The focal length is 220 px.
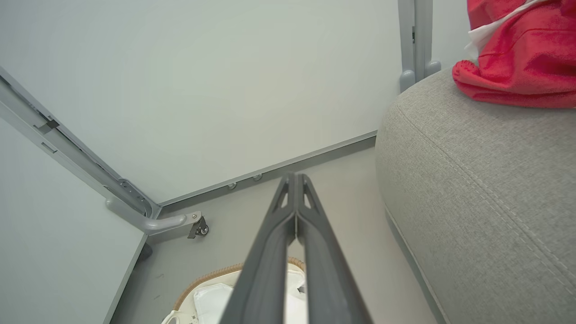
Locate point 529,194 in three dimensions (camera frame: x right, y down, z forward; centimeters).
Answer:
(19.8, 2.6, 17.1)

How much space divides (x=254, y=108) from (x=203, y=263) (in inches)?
19.35

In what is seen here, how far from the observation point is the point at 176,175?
767 mm

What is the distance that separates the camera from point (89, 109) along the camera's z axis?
0.595 m

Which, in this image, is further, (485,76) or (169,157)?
(169,157)

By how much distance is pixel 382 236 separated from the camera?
1.733 feet

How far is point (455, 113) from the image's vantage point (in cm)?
25.8

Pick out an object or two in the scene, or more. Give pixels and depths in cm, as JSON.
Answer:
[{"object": "seat", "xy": [485, 189], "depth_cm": 19.9}, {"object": "clothing", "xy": [522, 54], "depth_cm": 18.4}]

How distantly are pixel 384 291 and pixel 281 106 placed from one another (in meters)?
0.510

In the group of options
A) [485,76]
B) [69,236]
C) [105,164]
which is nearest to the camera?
[485,76]

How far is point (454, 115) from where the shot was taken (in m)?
0.258

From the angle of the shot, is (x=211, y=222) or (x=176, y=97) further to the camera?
(x=211, y=222)

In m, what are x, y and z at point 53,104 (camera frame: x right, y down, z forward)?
(-0.645, -0.161, 0.575)

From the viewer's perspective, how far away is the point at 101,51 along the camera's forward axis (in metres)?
0.505

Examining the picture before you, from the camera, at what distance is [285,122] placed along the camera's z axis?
66.3 cm

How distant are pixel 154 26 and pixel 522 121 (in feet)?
2.153

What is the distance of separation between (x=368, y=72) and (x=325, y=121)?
0.176 m

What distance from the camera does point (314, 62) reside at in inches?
22.10
